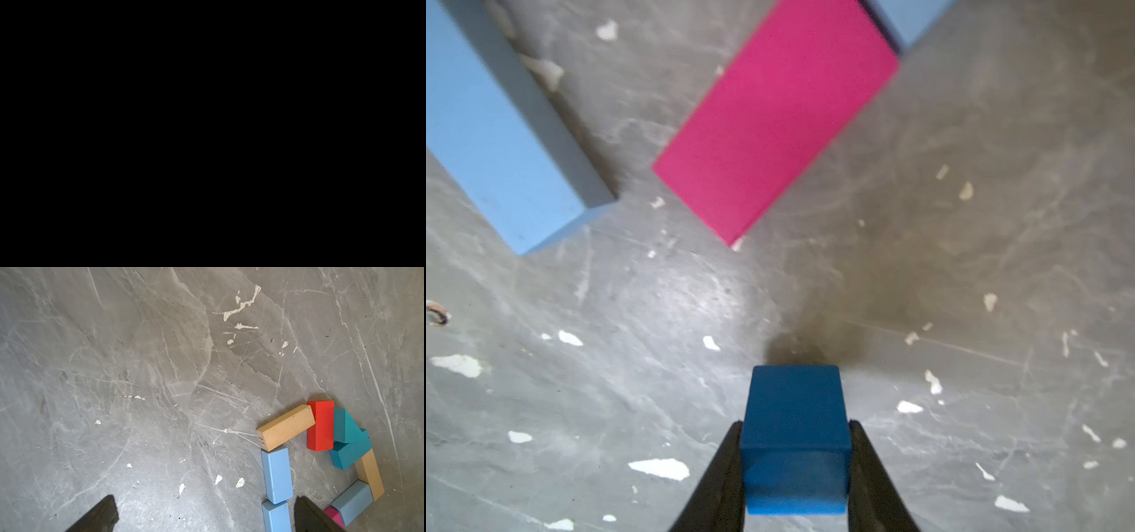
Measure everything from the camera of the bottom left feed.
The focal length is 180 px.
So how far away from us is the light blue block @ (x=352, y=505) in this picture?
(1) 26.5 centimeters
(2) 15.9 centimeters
(1) 26.5 centimeters
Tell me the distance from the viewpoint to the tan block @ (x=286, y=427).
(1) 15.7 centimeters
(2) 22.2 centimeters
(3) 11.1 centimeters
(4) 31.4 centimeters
(2) 22.2 centimeters
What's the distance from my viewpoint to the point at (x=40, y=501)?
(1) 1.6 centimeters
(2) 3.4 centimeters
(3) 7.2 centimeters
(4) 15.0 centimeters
(4) 15.0 centimeters
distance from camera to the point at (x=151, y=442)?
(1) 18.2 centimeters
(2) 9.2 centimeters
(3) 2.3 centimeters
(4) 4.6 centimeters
(1) 18.2 centimeters
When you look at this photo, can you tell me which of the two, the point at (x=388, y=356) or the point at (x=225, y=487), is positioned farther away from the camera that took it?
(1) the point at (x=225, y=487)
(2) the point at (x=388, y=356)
(2) the point at (x=388, y=356)
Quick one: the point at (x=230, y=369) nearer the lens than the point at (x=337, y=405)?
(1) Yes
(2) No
(1) Yes
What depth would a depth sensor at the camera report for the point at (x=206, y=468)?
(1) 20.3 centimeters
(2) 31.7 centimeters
(1) 20.3 centimeters
